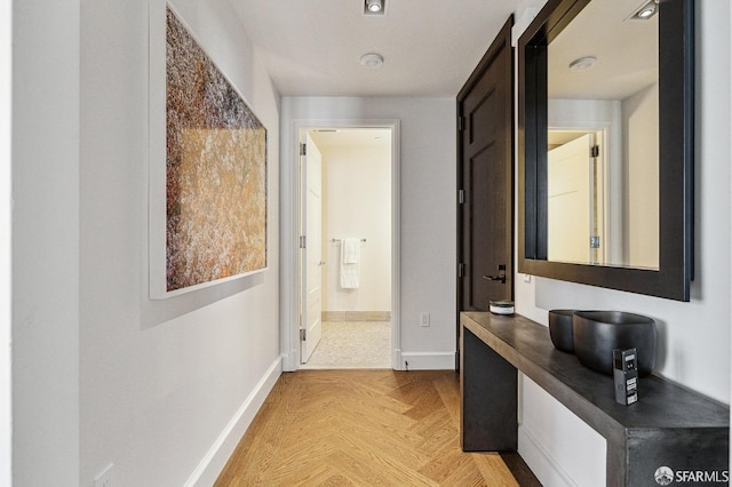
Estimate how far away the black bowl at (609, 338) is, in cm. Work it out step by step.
Endpoints: (573, 343), (656, 343)
True span ≈ 22.3 cm
Span in the image = 656 - 573 = 83 px
Focal length ≈ 440 px
Depth = focal length * true span / span in the image = 440 * 22.3 / 83 = 118.2 cm
